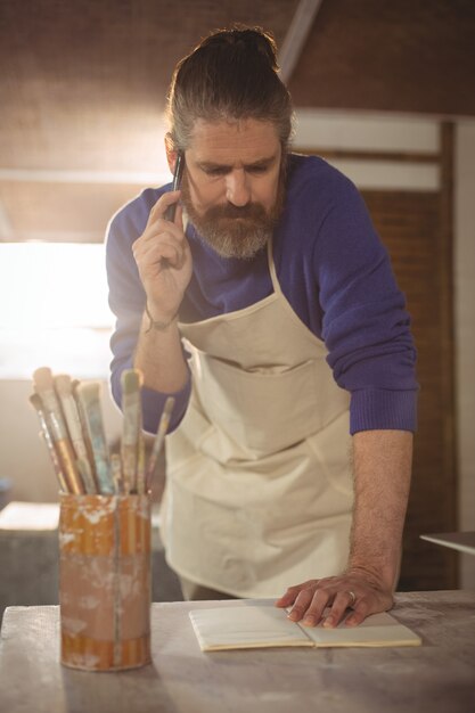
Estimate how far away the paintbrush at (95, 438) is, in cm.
79.9
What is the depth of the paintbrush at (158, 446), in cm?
81.6
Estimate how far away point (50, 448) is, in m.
0.810
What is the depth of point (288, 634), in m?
0.899
